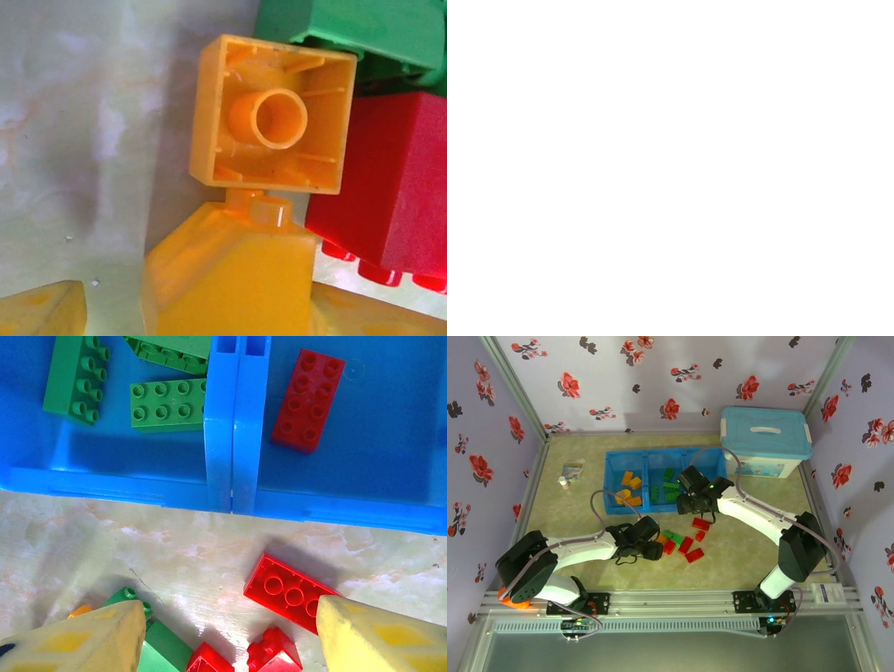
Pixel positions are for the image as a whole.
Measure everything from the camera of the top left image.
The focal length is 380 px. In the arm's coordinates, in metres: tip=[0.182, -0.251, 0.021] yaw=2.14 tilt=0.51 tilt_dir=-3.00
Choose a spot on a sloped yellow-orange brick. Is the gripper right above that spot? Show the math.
Sloped yellow-orange brick: pixel (227, 297)
Spot straight below the gripper: (187, 276)
Error right in the picture ≈ 0.004 m
Error up in the picture ≈ 0.002 m
Picture right, in the arm's axes = (cos(yaw), sin(yaw)) = (cos(2.14), sin(2.14)) = (-0.539, 0.842)
Picture up, in the arm's axes = (-sin(yaw), cos(yaw)) = (-0.842, -0.539)
Move = error right × picture right + error up × picture up = 0.004 × (-0.539, 0.842) + 0.002 × (-0.842, -0.539) = (-0.004, 0.002) m
Target = tip + move = (0.182, -0.251) + (-0.004, 0.002) = (0.178, -0.249) m
Distance to move = √((-0.004)² + 0.002²) = 0.004 m
Lined up (within 0.02 m)? 0.004 < 0.02, so yes
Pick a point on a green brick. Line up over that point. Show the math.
Green brick: pixel (349, 7)
Spot straight below the gripper: (187, 276)
Error right in the picture ≈ 0.028 m
Error up in the picture ≈ 0.060 m
Picture right, in the arm's axes = (cos(yaw), sin(yaw)) = (cos(2.14), sin(2.14)) = (-0.539, 0.842)
Picture up, in the arm's axes = (-sin(yaw), cos(yaw)) = (-0.842, -0.539)
Move = error right × picture right + error up × picture up = 0.028 × (-0.539, 0.842) + 0.060 × (-0.842, -0.539) = (-0.066, -0.009) m
Target = tip + move = (0.182, -0.251) + (-0.066, -0.009) = (0.116, -0.260) m
Distance to move = √((-0.066)² + (-0.009)²) = 0.067 m
Lined up to begin with (within 0.02 m)? 0.067 ≥ 0.02, so no
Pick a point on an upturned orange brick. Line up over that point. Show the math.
Upturned orange brick: pixel (276, 114)
Spot straight below the gripper: (187, 276)
Error right in the picture ≈ 0.021 m
Error up in the picture ≈ 0.040 m
Picture right, in the arm's axes = (cos(yaw), sin(yaw)) = (cos(2.14), sin(2.14)) = (-0.539, 0.842)
Picture up, in the arm's axes = (-sin(yaw), cos(yaw)) = (-0.842, -0.539)
Move = error right × picture right + error up × picture up = 0.021 × (-0.539, 0.842) + 0.040 × (-0.842, -0.539) = (-0.045, -0.004) m
Target = tip + move = (0.182, -0.251) + (-0.045, -0.004) = (0.137, -0.255) m
Distance to move = √((-0.045)² + (-0.004)²) = 0.045 m
Lined up to begin with (within 0.02 m)? 0.045 ≥ 0.02, so no
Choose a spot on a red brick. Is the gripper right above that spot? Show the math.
Red brick: pixel (416, 187)
Spot straight below the gripper: (187, 276)
Error right in the picture ≈ 0.045 m
Error up in the picture ≈ 0.024 m
Picture right, in the arm's axes = (cos(yaw), sin(yaw)) = (cos(2.14), sin(2.14)) = (-0.539, 0.842)
Picture up, in the arm's axes = (-sin(yaw), cos(yaw)) = (-0.842, -0.539)
Move = error right × picture right + error up × picture up = 0.045 × (-0.539, 0.842) + 0.024 × (-0.842, -0.539) = (-0.044, 0.025) m
Target = tip + move = (0.182, -0.251) + (-0.044, 0.025) = (0.138, -0.226) m
Distance to move = √((-0.044)² + 0.025²) = 0.051 m
Lined up (within 0.02 m)? 0.051 ≥ 0.02, so no
